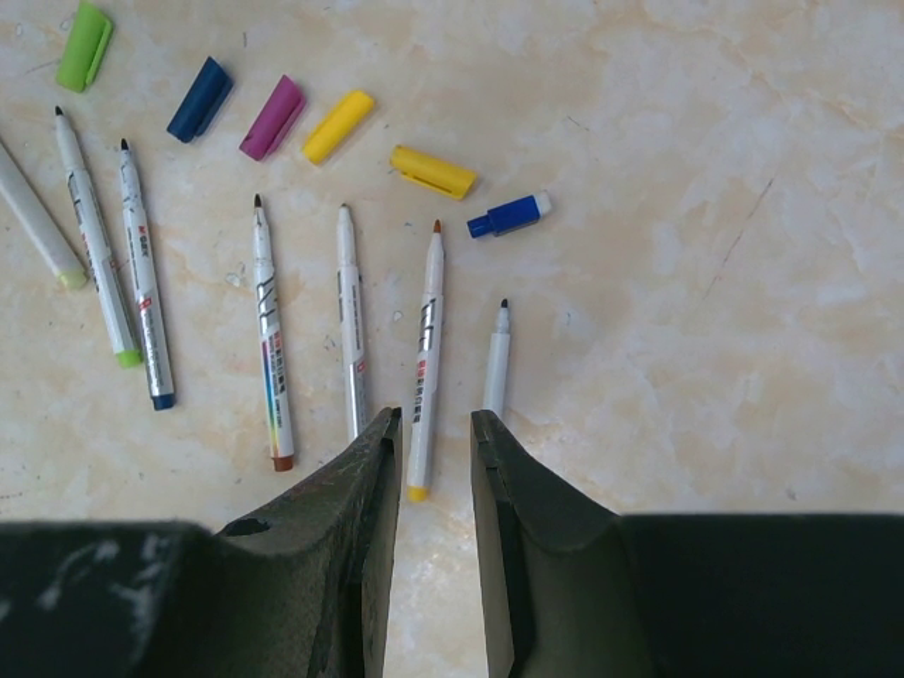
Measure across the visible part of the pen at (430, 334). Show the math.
Real size ≈ 13.5 cm
Edges: (417, 501), (439, 222)
Size in the image = sqrt((439 - 417)^2 + (501 - 222)^2) = 280 px
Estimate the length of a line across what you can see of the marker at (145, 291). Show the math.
Real size ≈ 13.5 cm
Edges: (122, 139), (163, 408)
Size in the image = sqrt((163 - 122)^2 + (408 - 139)^2) = 272 px
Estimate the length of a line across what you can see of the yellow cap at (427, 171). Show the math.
Real size ≈ 3.9 cm
Edges: (392, 158), (469, 186)
Size in the image = sqrt((469 - 392)^2 + (186 - 158)^2) = 82 px
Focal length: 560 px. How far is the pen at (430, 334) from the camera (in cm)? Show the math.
Distance = focal length * real size / size in the image = 560 * 13.5 / 280 = 27.0 cm
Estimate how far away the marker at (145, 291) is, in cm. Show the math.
Distance = focal length * real size / size in the image = 560 * 13.5 / 272 = 27.8 cm
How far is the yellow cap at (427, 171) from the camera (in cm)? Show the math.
Distance = focal length * real size / size in the image = 560 * 3.9 / 82 = 26.6 cm
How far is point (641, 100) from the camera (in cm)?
26.7
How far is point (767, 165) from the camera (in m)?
0.266
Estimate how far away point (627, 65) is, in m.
0.267
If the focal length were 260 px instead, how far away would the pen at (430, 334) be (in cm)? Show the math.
Distance = focal length * real size / size in the image = 260 * 13.5 / 280 = 12.5 cm
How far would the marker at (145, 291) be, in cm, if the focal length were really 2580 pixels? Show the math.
Distance = focal length * real size / size in the image = 2580 * 13.5 / 272 = 128.1 cm
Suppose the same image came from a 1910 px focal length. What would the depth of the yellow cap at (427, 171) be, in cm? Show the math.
Distance = focal length * real size / size in the image = 1910 * 3.9 / 82 = 90.8 cm
